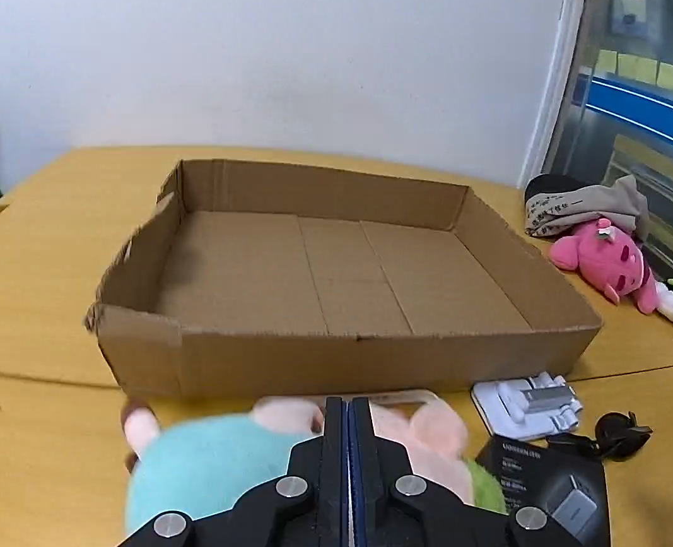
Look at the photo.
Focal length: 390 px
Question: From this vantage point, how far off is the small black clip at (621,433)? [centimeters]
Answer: 26.8 cm.

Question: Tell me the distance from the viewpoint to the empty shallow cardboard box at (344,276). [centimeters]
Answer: Close to 44.7 cm.

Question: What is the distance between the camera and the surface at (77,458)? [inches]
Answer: Roughly 7.9 in from the viewpoint.

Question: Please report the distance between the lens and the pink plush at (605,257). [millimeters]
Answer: I'd estimate 539 mm.

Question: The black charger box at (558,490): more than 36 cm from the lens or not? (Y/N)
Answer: N

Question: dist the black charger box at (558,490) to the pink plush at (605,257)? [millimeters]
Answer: Estimated: 496 mm.

